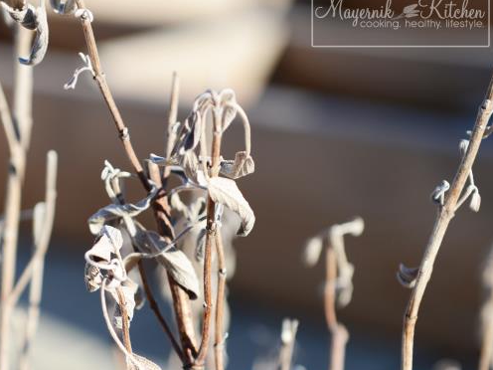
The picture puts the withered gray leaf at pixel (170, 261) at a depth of 52 centimetres.
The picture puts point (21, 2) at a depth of 53 centimetres.
